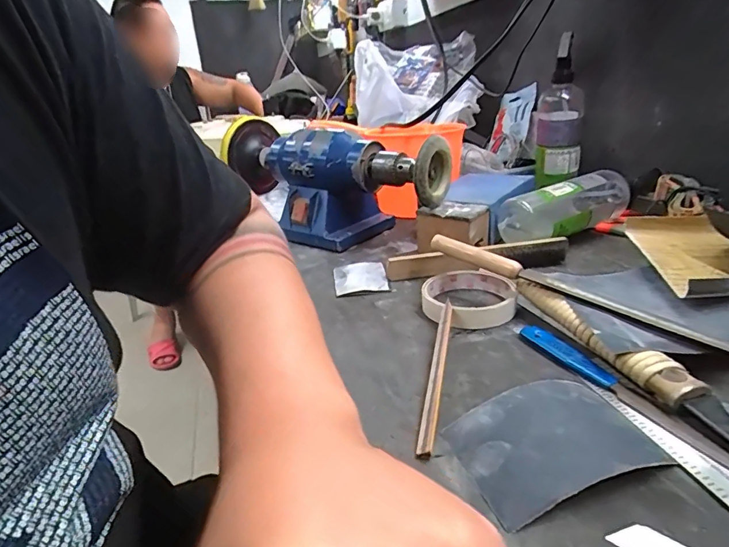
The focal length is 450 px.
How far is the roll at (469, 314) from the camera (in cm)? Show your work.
Opposite edges: (421, 299), (516, 299)
True size across the line of sight: about 8.8 cm
Apparent size = 516 - 421 = 95 px
Depth = focal length * true size / apparent size = 450 * 8.8 / 95 = 41.7 cm
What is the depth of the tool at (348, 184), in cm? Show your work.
Opposite edges: (220, 156), (450, 178)
True size across the line of sight: about 31.6 cm
Apparent size = sqrt((450 - 220)^2 + (178 - 156)^2) = 231 px
Depth = focal length * true size / apparent size = 450 * 31.6 / 231 = 61.6 cm
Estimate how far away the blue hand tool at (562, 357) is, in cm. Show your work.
Opposite edges: (522, 328), (615, 385)
True size across the line of sight: about 8.0 cm
Apparent size = sqrt((615 - 522)^2 + (385 - 328)^2) = 109 px
Depth = focal length * true size / apparent size = 450 * 8.0 / 109 = 33.0 cm
